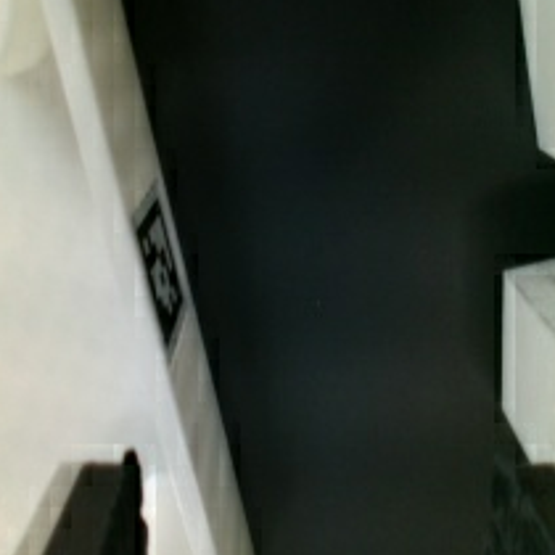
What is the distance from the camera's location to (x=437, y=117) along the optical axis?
0.130 metres

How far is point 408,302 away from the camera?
0.466 feet

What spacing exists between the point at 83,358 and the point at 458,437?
132 mm

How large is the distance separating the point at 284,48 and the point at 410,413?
85mm

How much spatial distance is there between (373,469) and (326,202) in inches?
2.38

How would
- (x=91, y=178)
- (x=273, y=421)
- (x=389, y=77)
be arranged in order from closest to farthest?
(x=91, y=178)
(x=389, y=77)
(x=273, y=421)

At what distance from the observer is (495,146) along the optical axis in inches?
5.19

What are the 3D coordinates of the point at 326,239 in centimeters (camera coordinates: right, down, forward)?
(1.6, -0.7, 13.7)

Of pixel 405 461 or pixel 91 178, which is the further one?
pixel 405 461

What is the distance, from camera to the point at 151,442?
14.6cm

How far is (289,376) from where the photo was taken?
0.147 metres

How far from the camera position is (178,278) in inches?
5.19

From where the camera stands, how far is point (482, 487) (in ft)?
0.516

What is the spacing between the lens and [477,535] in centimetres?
16.1

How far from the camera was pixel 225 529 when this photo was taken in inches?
5.41

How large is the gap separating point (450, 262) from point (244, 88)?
2.97 inches

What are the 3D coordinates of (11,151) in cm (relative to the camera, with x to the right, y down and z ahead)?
(-7.9, -2.1, 12.6)

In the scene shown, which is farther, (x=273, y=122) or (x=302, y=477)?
(x=302, y=477)

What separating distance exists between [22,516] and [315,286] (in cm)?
11.9

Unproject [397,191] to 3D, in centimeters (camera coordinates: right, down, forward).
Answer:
(3.9, -1.6, 13.4)

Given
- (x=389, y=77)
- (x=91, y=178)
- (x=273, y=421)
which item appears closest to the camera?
(x=91, y=178)

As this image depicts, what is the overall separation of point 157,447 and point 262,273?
0.167 feet

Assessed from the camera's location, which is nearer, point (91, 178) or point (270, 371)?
point (91, 178)
